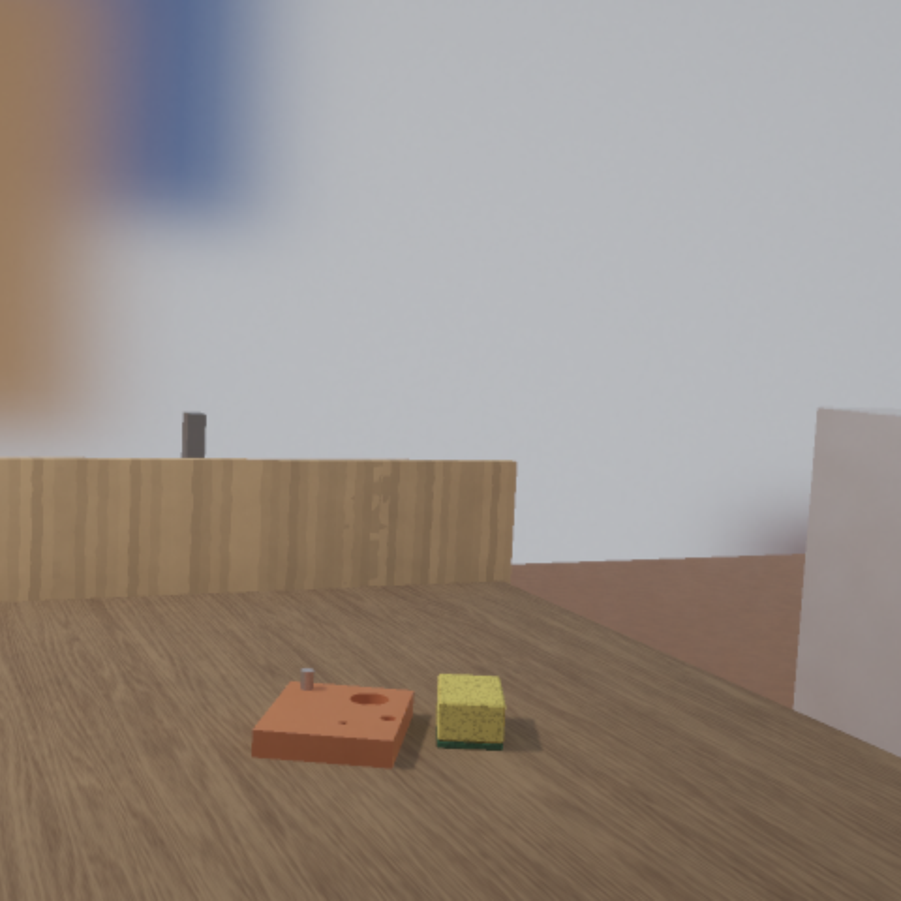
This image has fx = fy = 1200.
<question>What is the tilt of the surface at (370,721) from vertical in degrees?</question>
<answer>about 90°</answer>
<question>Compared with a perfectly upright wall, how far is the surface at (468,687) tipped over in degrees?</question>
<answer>about 90°</answer>
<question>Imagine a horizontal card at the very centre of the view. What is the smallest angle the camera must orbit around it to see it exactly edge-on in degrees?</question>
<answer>about 5°</answer>
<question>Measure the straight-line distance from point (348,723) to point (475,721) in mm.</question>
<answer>about 106 mm</answer>
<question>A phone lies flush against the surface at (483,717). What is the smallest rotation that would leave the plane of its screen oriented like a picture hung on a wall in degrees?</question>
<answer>about 0°</answer>
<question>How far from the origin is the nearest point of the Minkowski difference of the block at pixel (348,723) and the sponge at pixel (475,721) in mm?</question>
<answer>about 21 mm</answer>
